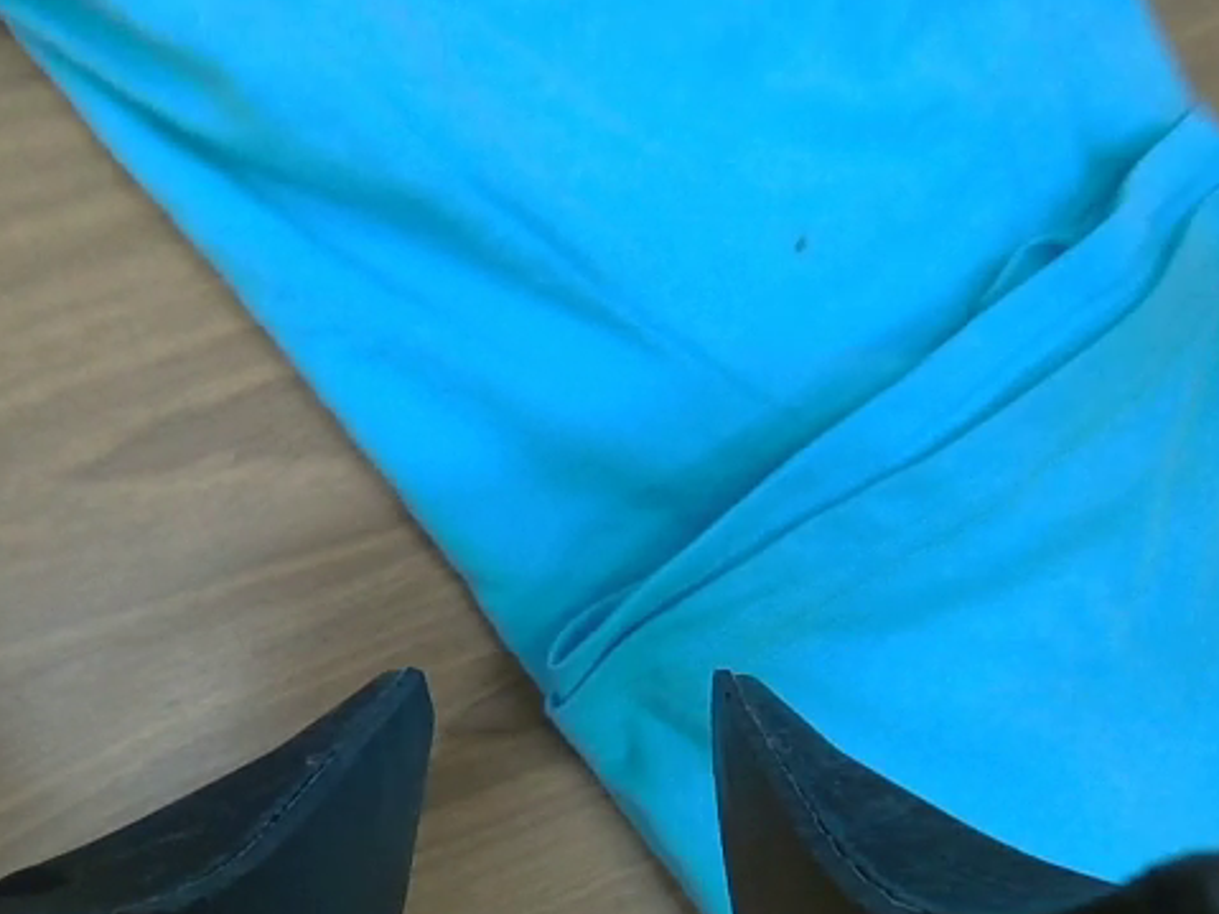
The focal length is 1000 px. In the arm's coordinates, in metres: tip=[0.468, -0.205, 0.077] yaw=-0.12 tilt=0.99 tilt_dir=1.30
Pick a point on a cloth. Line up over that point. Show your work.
Cloth: at (835, 329)
Going straight down, the gripper lands at: (516, 686)
Offset right in the image ≈ 0.067 m
Offset up in the image ≈ 0.075 m
Image right, in the arm's axes = (cos(yaw), sin(yaw)) = (cos(-0.12), sin(-0.12)) = (0.993, -0.120)
Image up, in the arm's axes = (-sin(yaw), cos(yaw)) = (0.120, 0.993)
Move = offset right × image right + offset up × image up = 0.067 × (0.993, -0.120) + 0.075 × (0.120, 0.993) = (0.076, 0.066) m
Target = tip + move = (0.468, -0.205) + (0.076, 0.066) = (0.544, -0.139) m
Distance to move = √(0.076² + 0.066²) = 0.101 m
Lined up already (within 0.02 m)? 0.101 ≥ 0.02, so no
